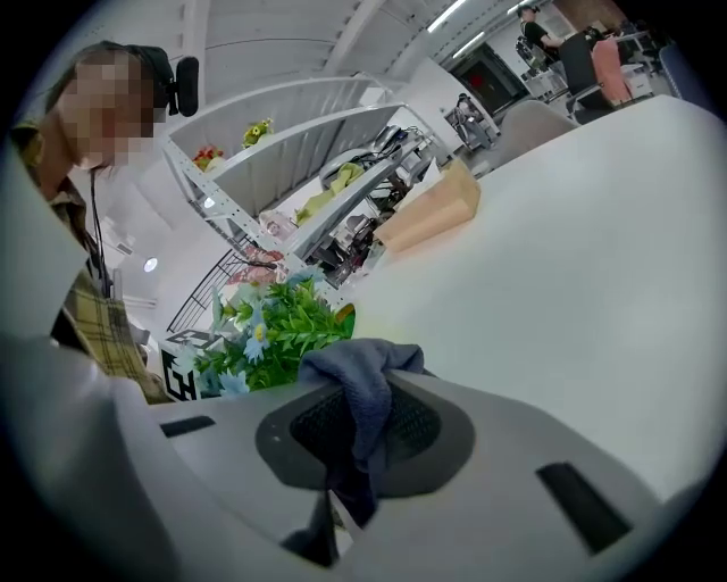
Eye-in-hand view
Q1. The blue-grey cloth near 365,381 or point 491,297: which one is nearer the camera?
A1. The blue-grey cloth near 365,381

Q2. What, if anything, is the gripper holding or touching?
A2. A piece of cloth.

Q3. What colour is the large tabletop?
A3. The large tabletop is white.

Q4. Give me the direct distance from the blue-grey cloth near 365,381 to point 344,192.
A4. Approx. 77.9 cm

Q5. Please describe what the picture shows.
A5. The picture shows a fisheye view from a gripper with a blue-grey cloth at its jaws, beside a white table with artificial-looking flowers and greenery, with a person wearing headgear on the left and shelves and an office-like workspace in the background.

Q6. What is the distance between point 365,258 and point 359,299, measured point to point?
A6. Approx. 50.0 cm

